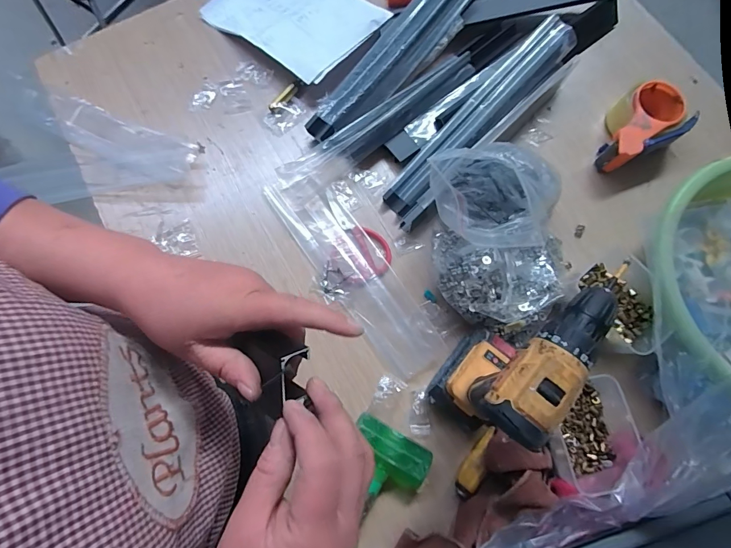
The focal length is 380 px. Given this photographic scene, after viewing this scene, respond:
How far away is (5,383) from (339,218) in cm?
47.8

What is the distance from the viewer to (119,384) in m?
0.231

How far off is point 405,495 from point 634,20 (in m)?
0.917

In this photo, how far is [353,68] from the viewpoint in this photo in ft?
2.068

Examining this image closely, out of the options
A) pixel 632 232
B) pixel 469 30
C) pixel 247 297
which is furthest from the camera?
pixel 469 30

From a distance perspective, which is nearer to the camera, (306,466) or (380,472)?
(306,466)

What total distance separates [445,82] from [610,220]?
352mm

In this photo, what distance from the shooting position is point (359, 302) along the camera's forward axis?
1.884 ft

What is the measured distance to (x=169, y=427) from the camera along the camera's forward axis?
266 mm

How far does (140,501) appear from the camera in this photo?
21.3 centimetres

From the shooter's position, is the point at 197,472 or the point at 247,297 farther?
the point at 197,472

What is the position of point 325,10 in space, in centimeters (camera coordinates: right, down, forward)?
(-7.2, -47.8, 69.5)

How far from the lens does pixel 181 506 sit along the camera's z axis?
248 millimetres

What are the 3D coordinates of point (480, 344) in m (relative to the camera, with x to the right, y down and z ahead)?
(0.144, 0.088, 0.478)

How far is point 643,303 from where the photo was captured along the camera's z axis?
0.532 metres

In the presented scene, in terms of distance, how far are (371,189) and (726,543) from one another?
0.632 metres

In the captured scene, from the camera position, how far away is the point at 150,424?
0.250m

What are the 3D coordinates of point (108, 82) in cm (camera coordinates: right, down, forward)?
(-47.8, -35.6, 71.3)

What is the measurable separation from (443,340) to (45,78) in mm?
862

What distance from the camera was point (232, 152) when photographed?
2.156 ft

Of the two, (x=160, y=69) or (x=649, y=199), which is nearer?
(x=649, y=199)

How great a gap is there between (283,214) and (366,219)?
0.443ft

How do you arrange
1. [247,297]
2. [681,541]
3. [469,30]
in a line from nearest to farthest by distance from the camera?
1. [247,297]
2. [681,541]
3. [469,30]
